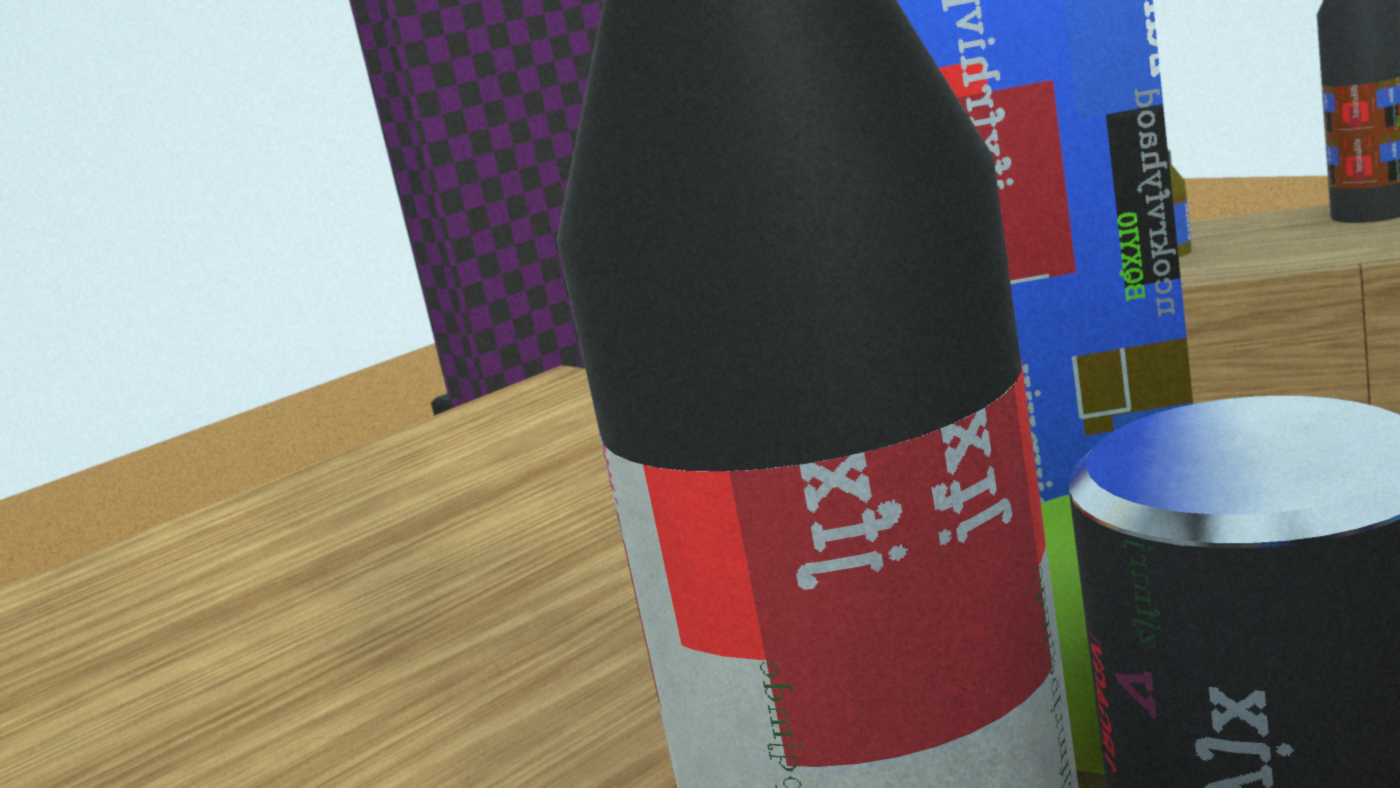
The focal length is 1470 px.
Checking: how far is the point at (538, 227) from my camera right now?
135.3 cm
Does the point at (927, 576) sit beyond the 10 cm mark from the camera?
yes
Say the depth of the point at (1107, 295).
41.0 cm
Need the closer of the point at (633, 616) and the point at (825, 660) to the camera.
the point at (825, 660)
From where this photo was taken, how far away is the point at (984, 193)?
23.6 cm
how far away is the point at (943, 548) from the camera in this shot
23.6 cm
